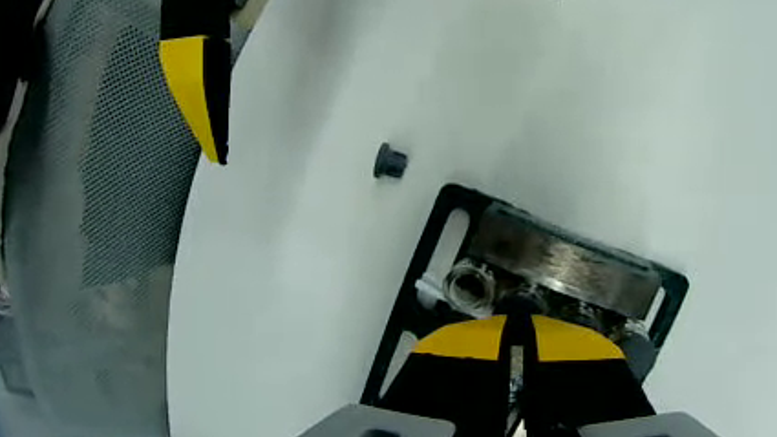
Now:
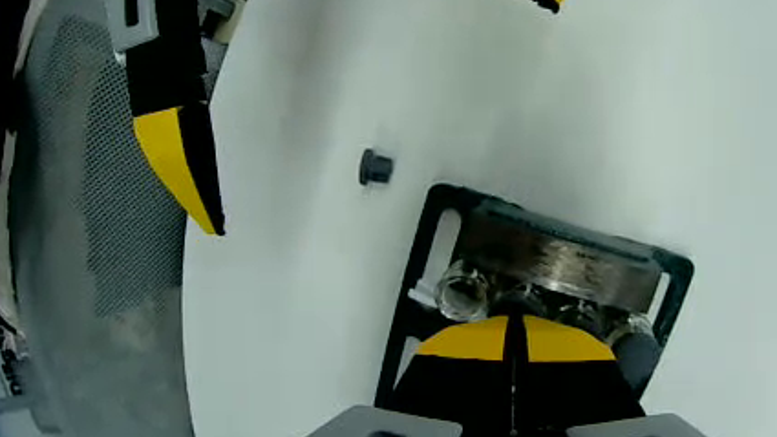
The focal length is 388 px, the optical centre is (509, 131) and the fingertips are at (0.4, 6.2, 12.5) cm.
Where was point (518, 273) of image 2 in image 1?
[524, 271]
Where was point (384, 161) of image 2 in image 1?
[400, 156]
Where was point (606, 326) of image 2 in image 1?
[604, 329]
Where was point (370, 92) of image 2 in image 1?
[390, 86]
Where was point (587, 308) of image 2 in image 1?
[588, 310]
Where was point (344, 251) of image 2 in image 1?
[350, 243]
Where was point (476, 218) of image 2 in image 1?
[487, 216]
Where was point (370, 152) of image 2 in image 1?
[386, 146]
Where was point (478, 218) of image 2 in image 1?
[489, 216]
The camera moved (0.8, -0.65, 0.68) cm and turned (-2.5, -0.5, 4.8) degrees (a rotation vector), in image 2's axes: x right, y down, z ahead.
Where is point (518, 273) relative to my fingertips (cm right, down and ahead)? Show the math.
In image 1: (524, 271)
Lens distortion: small
Without the rotation = (524, 271) rotated by (2.5, 0.5, -4.8) degrees = (538, 250)
Disparity in y = 250 - 273 = -23 px
Pixels from centre = 250 - 131 = 119 px
Depth = (focal length × move down - pixels from centre × move ahead) / disparity = (388 × (-0.65) - 119 × 0.68) / (-23) = (-252.2 - 80.92) / (-23) = -333.12 / (-23) = 14.5 cm
Right of the camera ≈ 0.3 cm
Down from the camera ≈ 5.5 cm
Offset = (right, down, depth) - fingertips = (0.3, 5.5, 14.5) - (0.4, 6.2, 12.5) = (-0.1, -0.7, 2.0) cm
Would the fingertips close on that exact spot? no
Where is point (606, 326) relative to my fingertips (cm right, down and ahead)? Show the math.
In image 1: (604, 329)
Lens distortion: large, but it mostly cancels out here
Without the rotation = (604, 329) rotated by (2.5, 0.5, -4.8) degrees = (621, 300)
Disparity in y = 300 - 326 = -26 px
Pixels from centre = 300 - 131 = 169 px
Depth = (focal length × move down - pixels from centre × move ahead) / disparity = (388 × (-0.65) - 169 × 0.68) / (-26) = (-252.2 - 114.92) / (-26) = -367.12 / (-26) = 14.1 cm
Right of the camera ≈ 3.9 cm
Down from the camera ≈ 7.9 cm
Offset = (right, down, depth) - fingertips = (3.9, 7.9, 14.1) - (0.4, 6.2, 12.5) = (3.5, 1.7, 1.6) cm
Would the fingertips close on that exact spot? no
